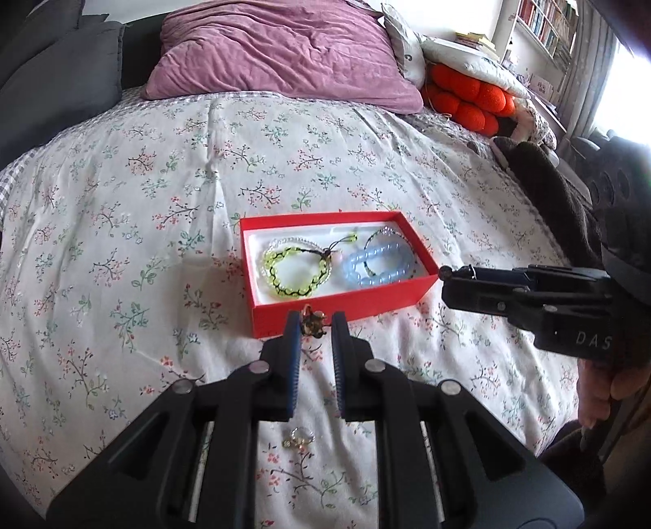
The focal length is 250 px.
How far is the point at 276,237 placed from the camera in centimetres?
22.9

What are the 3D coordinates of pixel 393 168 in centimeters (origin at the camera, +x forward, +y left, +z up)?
(42.4, -14.4, 16.0)

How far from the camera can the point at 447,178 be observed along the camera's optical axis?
0.45 m

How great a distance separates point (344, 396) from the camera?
71 millimetres

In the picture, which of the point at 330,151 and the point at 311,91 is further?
the point at 311,91

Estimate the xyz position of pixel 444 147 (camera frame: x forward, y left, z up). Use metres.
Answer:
(0.504, -0.311, 0.260)

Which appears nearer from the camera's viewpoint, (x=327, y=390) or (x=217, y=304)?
(x=327, y=390)

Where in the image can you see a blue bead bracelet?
[374,265]

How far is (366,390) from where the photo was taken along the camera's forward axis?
0.234 feet

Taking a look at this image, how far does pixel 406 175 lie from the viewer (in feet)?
1.35

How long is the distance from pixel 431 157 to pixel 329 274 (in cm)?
39.9

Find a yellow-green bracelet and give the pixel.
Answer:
(293, 271)

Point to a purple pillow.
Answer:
(281, 49)

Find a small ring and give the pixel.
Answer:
(299, 438)

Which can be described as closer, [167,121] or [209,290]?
[209,290]

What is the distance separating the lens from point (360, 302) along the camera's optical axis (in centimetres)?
20.5

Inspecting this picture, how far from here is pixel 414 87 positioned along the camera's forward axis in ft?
2.14

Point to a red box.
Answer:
(387, 297)

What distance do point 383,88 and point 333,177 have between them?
475 millimetres

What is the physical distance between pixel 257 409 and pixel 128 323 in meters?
0.19

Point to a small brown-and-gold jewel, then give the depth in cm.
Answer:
[312,324], 12.6 cm

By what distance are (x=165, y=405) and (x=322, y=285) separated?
0.539 feet

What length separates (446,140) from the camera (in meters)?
0.55
